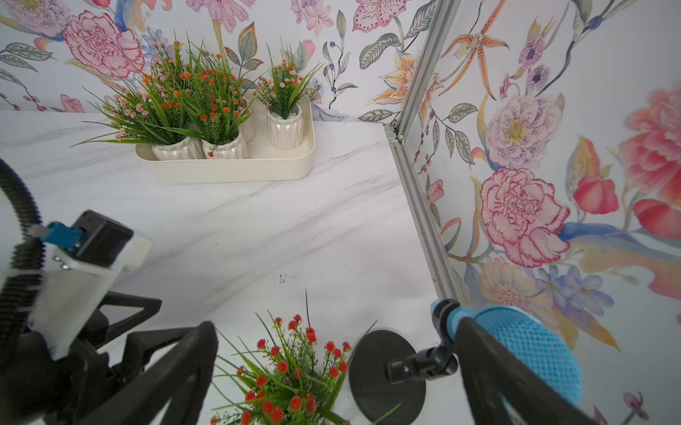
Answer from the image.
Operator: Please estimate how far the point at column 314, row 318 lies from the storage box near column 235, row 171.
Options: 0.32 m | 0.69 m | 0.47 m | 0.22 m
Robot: 0.32 m
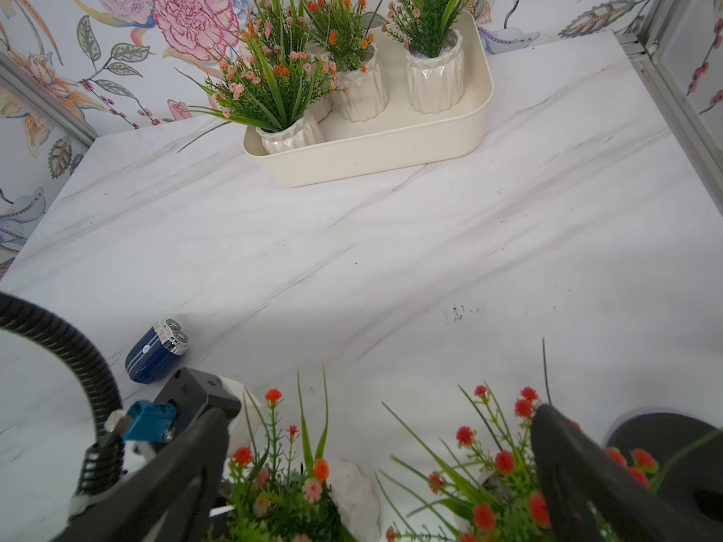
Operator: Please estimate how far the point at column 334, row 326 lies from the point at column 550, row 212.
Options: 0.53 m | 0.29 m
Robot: 0.29 m
